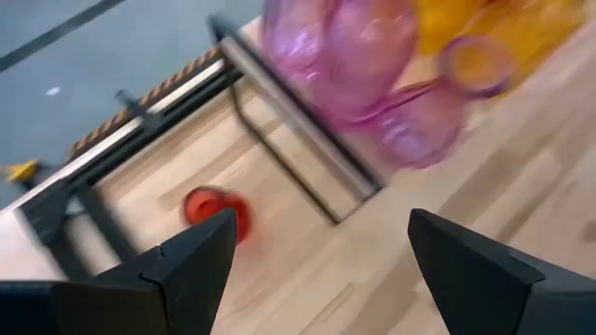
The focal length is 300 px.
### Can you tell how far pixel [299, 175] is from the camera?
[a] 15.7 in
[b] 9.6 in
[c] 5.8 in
a

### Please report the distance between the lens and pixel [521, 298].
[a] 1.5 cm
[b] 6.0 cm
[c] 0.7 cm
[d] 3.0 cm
b

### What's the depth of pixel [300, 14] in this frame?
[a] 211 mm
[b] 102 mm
a

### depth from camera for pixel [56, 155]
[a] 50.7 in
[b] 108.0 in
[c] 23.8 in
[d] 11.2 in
a

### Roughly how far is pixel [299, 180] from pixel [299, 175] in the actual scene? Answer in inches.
0.3 in

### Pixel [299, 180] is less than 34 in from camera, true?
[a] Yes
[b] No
a

